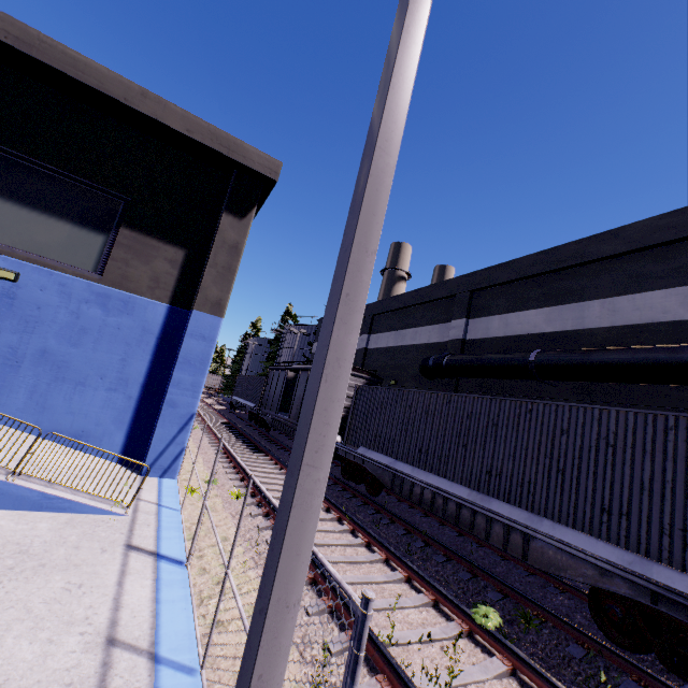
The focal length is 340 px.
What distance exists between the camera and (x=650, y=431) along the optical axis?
19.5ft

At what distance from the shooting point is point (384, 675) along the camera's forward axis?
397cm

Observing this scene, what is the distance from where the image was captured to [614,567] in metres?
5.70

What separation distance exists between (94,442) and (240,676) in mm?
10385

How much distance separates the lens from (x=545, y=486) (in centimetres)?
717

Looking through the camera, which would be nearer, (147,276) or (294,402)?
(147,276)

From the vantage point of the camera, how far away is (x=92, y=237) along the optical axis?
1011 centimetres

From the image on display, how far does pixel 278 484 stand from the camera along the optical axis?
39.0 ft

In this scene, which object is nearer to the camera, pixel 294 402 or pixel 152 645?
pixel 152 645

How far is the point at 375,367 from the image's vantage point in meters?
23.0

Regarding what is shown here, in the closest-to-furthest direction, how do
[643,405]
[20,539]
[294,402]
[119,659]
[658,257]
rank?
[119,659], [20,539], [643,405], [658,257], [294,402]

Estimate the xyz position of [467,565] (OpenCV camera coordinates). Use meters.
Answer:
(2.89, 5.21, 8.07)

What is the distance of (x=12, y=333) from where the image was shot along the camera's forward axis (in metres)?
9.05

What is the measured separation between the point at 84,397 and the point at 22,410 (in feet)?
4.42

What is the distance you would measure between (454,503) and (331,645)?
5349 mm

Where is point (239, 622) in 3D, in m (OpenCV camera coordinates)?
(-1.44, 3.83, 4.72)

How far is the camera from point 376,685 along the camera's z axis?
3.91m

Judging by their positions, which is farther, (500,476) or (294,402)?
(294,402)

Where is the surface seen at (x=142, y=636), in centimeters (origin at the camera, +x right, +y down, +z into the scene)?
(-237, 345, 405)

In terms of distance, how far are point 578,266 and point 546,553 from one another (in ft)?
34.1

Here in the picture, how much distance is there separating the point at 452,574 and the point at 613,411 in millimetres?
4918

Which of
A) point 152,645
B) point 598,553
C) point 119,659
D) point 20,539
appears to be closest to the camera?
point 119,659

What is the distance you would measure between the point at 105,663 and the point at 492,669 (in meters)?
4.77
